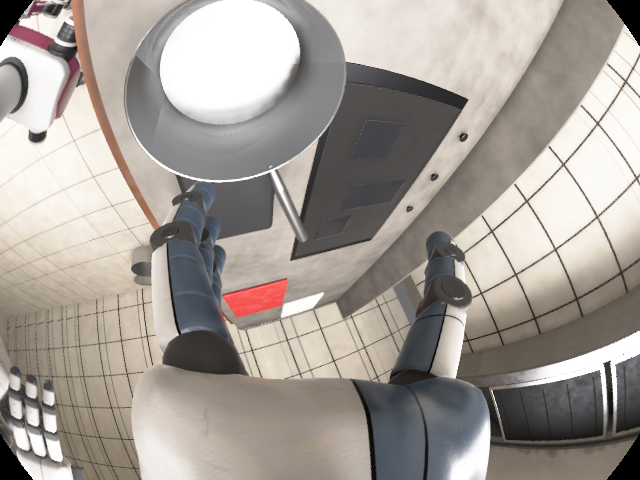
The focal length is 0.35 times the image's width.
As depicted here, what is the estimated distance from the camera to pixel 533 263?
1.208 metres

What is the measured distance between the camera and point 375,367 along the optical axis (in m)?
2.500

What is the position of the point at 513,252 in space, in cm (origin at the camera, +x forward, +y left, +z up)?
(138.8, -161.0, -10.4)

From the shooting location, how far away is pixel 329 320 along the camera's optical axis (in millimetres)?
2722

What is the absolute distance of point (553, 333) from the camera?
959mm

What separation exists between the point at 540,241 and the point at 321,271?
169.0 cm

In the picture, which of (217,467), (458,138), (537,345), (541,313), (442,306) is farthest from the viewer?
(541,313)

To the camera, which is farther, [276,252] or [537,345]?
[537,345]

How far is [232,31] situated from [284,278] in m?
1.029

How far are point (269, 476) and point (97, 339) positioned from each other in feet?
12.132

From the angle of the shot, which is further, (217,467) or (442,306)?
(442,306)

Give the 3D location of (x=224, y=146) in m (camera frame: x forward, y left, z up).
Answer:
(0.304, 0.146, 0.143)

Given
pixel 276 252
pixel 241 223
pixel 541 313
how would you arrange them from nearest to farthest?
1. pixel 241 223
2. pixel 276 252
3. pixel 541 313

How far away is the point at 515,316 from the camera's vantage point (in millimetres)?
1392

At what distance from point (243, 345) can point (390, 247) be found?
6.726 ft

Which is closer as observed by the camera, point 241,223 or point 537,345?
point 241,223

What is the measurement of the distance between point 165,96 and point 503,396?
2.242 m

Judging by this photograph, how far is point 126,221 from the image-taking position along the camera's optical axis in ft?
4.525

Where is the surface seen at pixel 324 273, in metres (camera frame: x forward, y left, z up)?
(1.292, -0.026, -0.194)

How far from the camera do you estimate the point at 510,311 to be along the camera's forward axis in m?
1.444

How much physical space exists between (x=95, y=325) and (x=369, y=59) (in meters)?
3.828

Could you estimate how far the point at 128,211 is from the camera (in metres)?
1.316

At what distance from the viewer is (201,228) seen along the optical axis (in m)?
0.089
